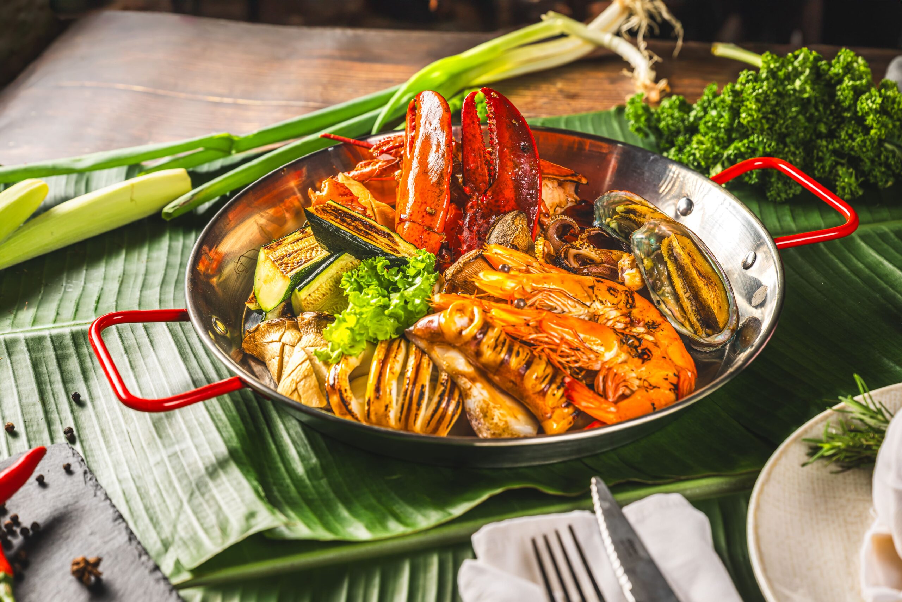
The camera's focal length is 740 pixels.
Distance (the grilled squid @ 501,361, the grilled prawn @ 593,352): 4.6 cm.
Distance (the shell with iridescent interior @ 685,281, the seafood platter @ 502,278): 8.6 cm.
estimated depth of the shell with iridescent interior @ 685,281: 34.8 cm.
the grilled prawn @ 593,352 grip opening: 3.6 cm.
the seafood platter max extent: 36.0 cm.
